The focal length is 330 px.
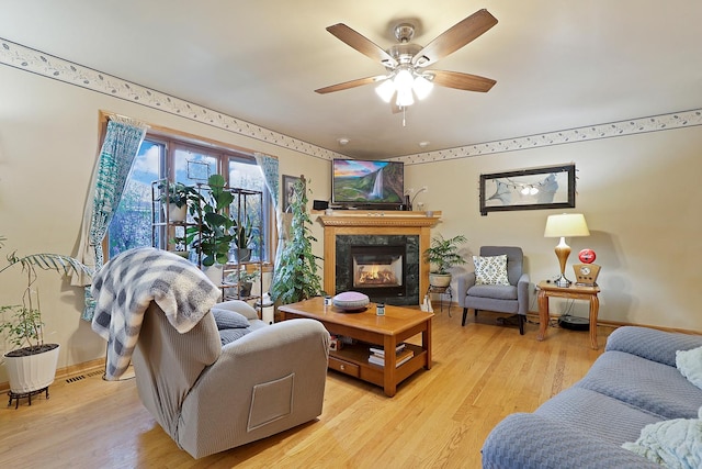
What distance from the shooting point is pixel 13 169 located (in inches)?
90.1

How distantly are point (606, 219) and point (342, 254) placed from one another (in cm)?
333

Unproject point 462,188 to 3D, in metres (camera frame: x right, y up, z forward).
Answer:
(1.66, 0.69, 4.86)

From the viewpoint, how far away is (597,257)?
392cm

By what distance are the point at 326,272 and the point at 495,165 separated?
2.85m

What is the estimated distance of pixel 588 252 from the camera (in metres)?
3.50

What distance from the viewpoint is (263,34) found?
2.14 m

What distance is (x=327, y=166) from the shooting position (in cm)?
504

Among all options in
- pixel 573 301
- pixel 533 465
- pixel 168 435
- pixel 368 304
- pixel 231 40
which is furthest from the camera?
pixel 573 301

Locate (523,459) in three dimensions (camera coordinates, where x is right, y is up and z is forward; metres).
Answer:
(0.42, -0.55, 0.80)

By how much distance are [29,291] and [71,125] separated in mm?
1279

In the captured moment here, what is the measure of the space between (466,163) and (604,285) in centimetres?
232

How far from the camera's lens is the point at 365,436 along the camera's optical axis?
5.86 ft

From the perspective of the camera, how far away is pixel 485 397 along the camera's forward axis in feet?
7.30

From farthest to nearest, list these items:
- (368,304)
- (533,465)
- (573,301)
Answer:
1. (573,301)
2. (368,304)
3. (533,465)

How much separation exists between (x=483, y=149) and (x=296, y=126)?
265 centimetres

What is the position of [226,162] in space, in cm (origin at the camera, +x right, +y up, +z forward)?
(-145, 84, 378)

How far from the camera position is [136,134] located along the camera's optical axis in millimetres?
2812

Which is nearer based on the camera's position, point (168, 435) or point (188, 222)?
point (168, 435)

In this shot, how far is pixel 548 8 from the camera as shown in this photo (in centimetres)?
188

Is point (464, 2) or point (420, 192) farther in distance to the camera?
point (420, 192)

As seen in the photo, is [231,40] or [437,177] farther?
[437,177]

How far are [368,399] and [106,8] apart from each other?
2.89 meters
